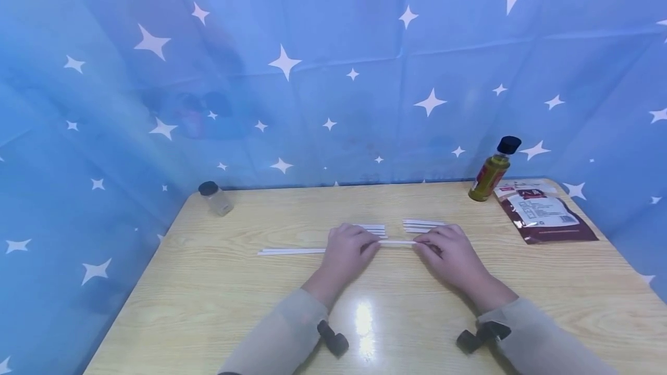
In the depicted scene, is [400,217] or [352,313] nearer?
[352,313]

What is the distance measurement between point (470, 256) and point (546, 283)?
154 mm

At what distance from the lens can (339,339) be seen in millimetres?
403

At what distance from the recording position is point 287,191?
69.8 cm

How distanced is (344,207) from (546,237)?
43.2 centimetres

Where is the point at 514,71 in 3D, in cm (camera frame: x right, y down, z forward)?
(34.5, -23.5, 45.0)

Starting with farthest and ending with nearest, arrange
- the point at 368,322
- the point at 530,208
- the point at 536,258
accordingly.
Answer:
the point at 530,208 → the point at 536,258 → the point at 368,322

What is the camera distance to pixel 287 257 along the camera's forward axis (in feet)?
1.810

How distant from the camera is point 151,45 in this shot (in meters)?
0.435

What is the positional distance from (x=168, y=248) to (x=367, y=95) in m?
0.608

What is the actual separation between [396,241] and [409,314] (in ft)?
0.517

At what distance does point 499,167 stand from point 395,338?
1.395 ft

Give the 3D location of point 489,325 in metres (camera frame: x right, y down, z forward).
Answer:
(0.248, 0.234, 0.374)

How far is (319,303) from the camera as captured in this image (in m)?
0.424

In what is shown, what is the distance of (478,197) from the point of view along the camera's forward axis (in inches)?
23.30

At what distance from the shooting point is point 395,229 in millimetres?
571

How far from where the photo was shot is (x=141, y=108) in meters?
0.528

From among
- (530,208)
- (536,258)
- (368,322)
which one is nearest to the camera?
(368,322)

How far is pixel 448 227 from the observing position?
0.488 metres

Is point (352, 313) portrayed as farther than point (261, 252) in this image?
No

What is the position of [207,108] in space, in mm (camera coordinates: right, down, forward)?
(-265, -194, 546)

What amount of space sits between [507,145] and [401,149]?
0.208 metres

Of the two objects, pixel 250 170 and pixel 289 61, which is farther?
pixel 250 170
